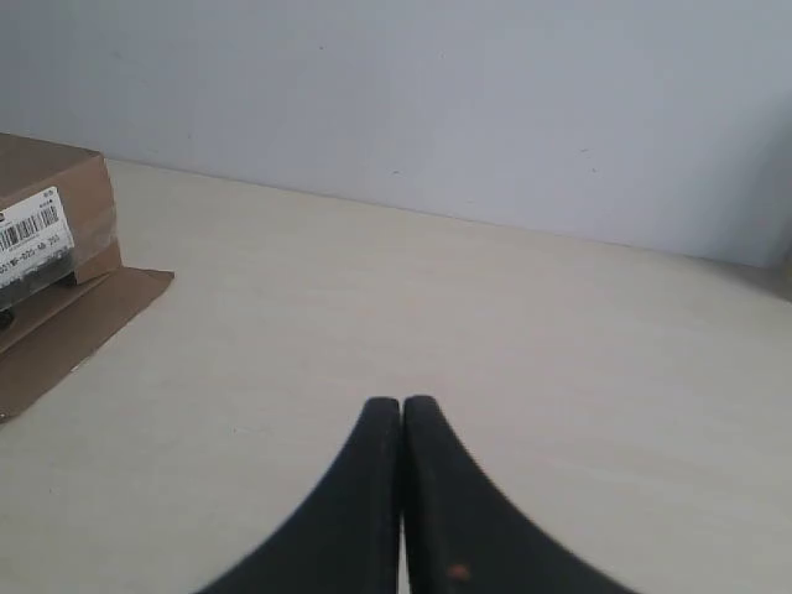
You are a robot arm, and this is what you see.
Horizontal alignment with the box at 50,204 requires moving which way, left or right? Left.
From the fingertips, how far forward (along the gripper axis) is the box at 50,204? I need it in millimeters. About 294 millimetres.
